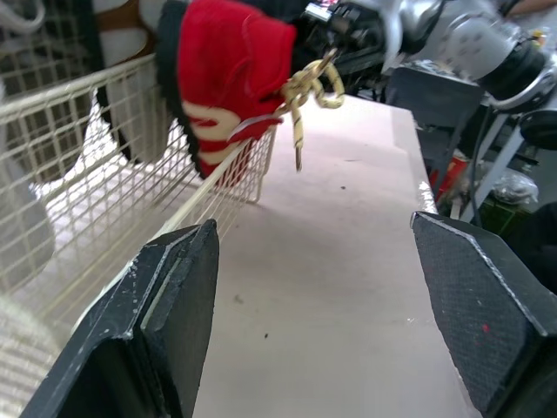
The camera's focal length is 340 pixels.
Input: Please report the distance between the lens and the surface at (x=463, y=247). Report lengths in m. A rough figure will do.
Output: 0.08 metres
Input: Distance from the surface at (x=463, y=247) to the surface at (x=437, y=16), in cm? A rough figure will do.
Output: 30 centimetres
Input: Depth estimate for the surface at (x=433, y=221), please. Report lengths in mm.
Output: 91 millimetres
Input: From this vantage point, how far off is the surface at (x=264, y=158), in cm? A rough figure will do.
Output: 33 centimetres
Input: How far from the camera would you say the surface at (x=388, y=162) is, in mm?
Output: 500 millimetres
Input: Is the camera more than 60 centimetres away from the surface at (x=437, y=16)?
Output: No
